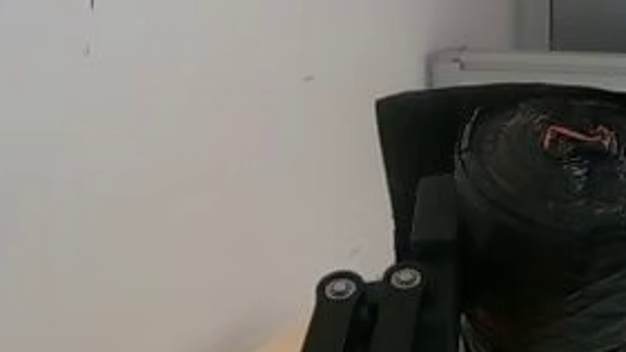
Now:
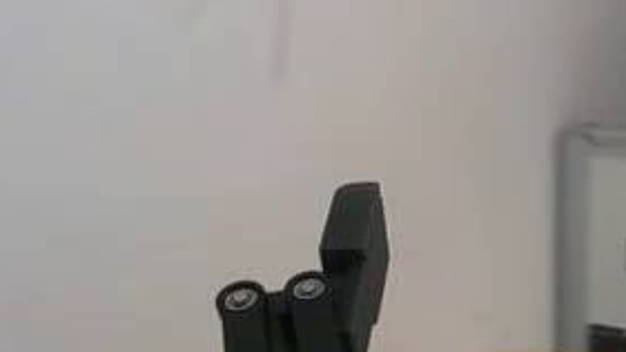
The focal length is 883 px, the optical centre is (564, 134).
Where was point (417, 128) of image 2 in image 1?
[269, 55]
